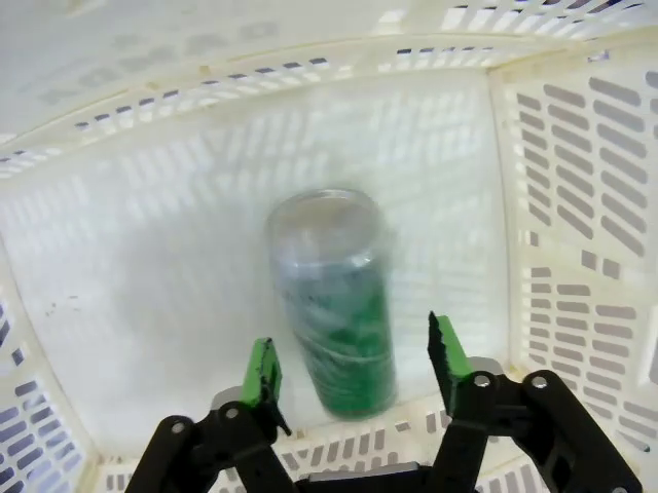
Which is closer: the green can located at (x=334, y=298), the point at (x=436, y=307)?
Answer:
green can located at (x=334, y=298)
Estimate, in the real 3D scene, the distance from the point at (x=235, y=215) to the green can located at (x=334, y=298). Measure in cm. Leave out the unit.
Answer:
7.7
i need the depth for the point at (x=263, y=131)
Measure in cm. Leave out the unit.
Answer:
20.5
